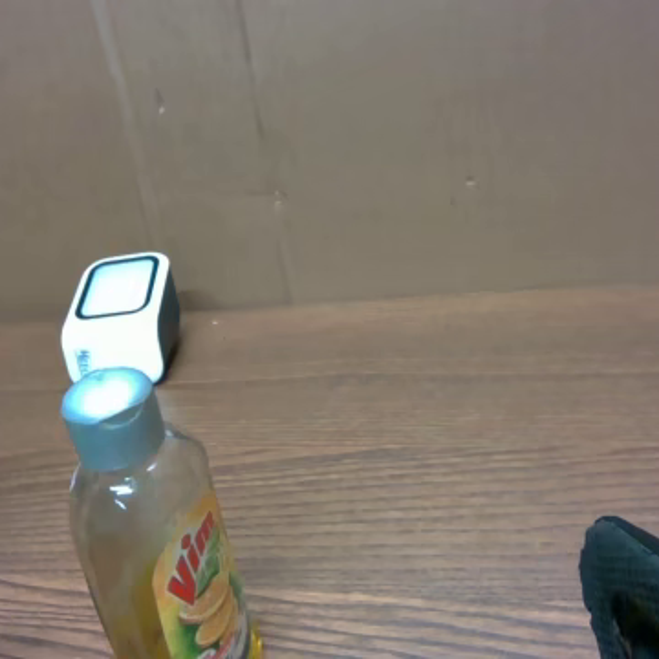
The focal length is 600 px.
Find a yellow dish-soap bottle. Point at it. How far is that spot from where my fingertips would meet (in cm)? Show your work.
Where the fingertips would meet: pixel (297, 545), depth: about 9.5 cm
Yellow dish-soap bottle: pixel (154, 551), depth: about 21.4 cm
Forward = object depth - fingertip depth = 21.4 - 9.5 = 11.9 cm
Right of the fingertips: about -5.2 cm
Down from the fingertips: about 4.6 cm
Total distance = sqrt(forward^2 + right^2 + down^2) = sqrt(11.9^2 + (-5.2)^2 + 4.6^2) = 13.8 cm
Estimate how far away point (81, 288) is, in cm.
56.7
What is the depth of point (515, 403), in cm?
43.0
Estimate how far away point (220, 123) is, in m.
0.586
